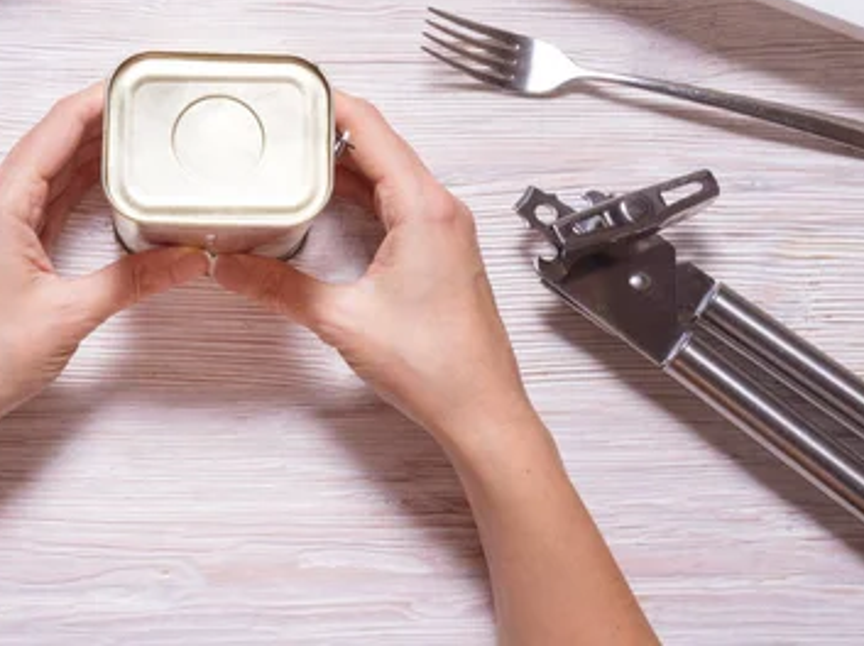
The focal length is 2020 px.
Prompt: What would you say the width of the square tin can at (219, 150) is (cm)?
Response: 7.4 centimeters

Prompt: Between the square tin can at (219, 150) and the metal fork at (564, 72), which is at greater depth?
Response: the metal fork

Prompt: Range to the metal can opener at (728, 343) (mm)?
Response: 798 millimeters

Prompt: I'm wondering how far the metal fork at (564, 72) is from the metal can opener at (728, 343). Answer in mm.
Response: 128 millimeters

